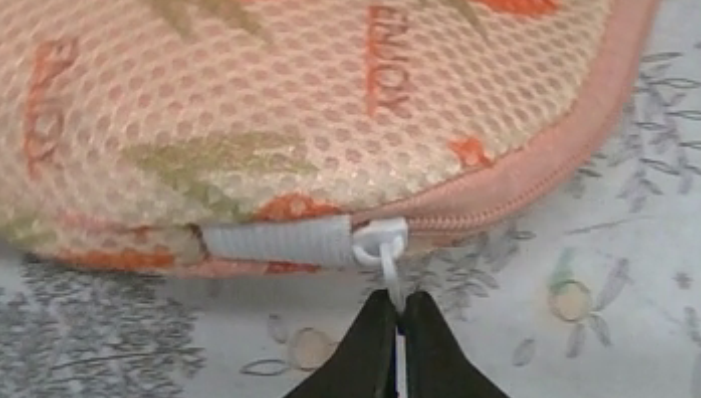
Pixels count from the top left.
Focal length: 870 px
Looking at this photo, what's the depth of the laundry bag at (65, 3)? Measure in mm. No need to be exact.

Roughly 146 mm.

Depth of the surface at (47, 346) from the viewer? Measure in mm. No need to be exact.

Roughly 216 mm.

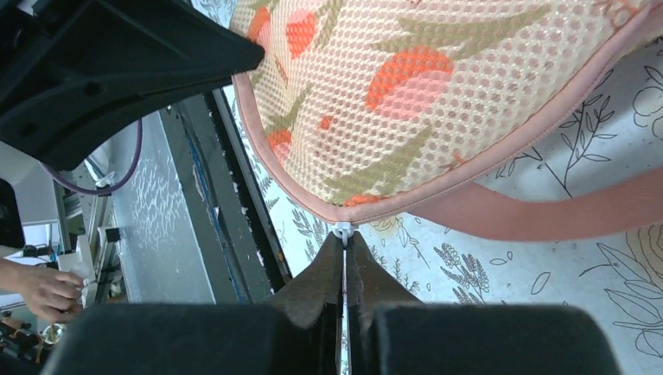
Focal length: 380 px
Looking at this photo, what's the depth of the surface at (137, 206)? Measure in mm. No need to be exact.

Roughly 638 mm.

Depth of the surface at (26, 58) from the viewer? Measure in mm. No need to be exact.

Roughly 168 mm.

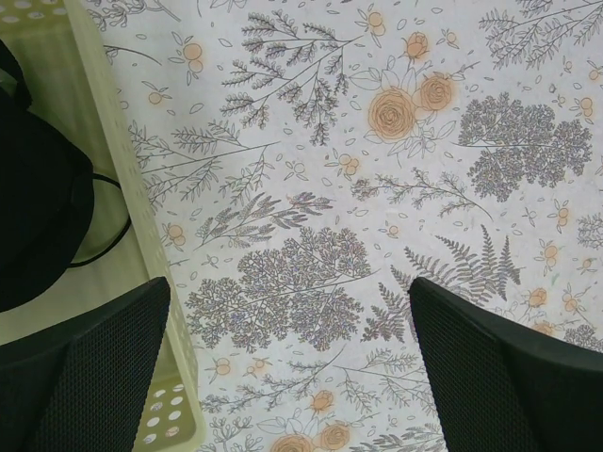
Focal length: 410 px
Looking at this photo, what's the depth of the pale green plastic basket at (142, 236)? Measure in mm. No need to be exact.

Roughly 222 mm.

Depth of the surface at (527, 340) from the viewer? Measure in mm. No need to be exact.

Roughly 88 mm.

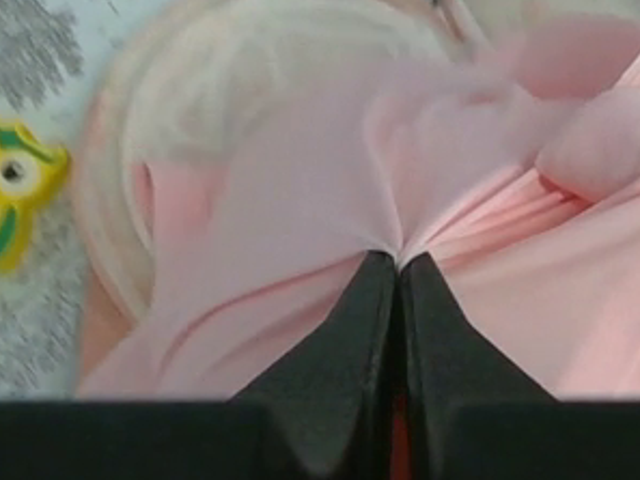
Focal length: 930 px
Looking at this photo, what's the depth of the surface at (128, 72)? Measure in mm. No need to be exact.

Roughly 402 mm.

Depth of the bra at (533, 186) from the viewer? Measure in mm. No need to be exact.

Roughly 142 mm.

